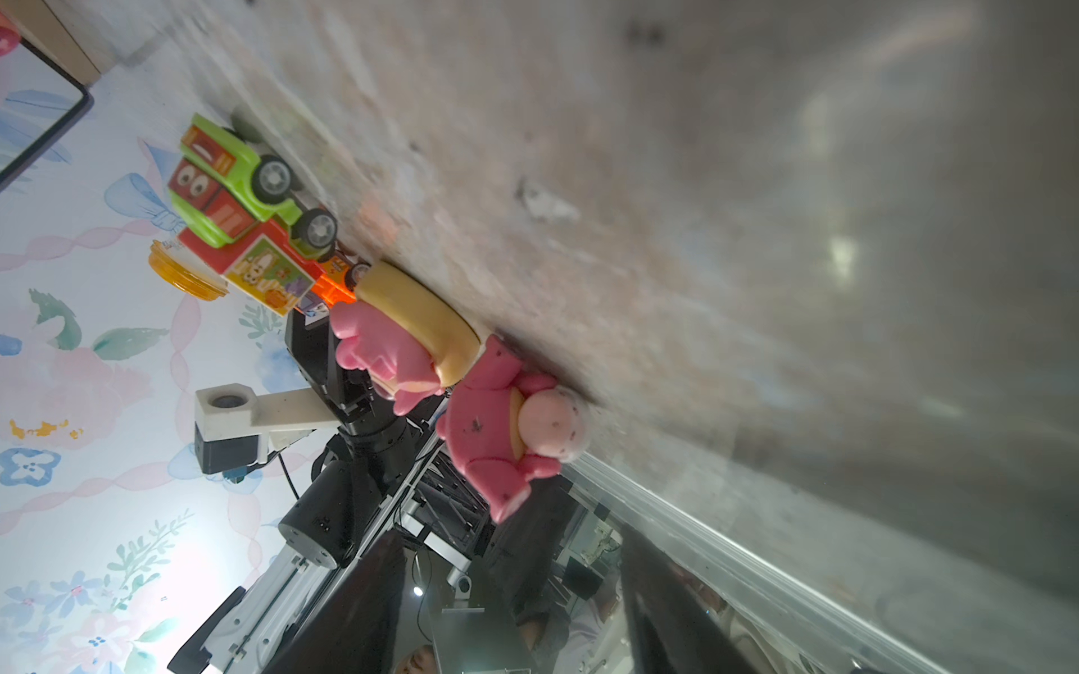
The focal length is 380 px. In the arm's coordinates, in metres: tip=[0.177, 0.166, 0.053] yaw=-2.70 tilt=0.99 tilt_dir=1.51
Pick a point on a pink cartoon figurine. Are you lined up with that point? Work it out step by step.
Pink cartoon figurine: at (515, 419)
Spot straight below the gripper: (603, 394)
Offset right in the image ≈ -0.017 m
Offset up in the image ≈ -0.014 m
Image right, in the arm's axes = (cos(yaw), sin(yaw)) = (cos(-2.70), sin(-2.70)) = (-0.904, -0.427)
Image up, in the arm's axes = (-sin(yaw), cos(yaw)) = (0.427, -0.904)
Move = offset right × image right + offset up × image up = -0.017 × (-0.904, -0.427) + (-0.014) × (0.427, -0.904) = (0.009, 0.020) m
New position = tip + move = (0.177, 0.166) + (0.009, 0.020) = (0.186, 0.186) m
Length of the move = √(0.009² + 0.020²) = 0.022 m
Lined up (within 0.02 m)? 0.022 ≥ 0.02, so no
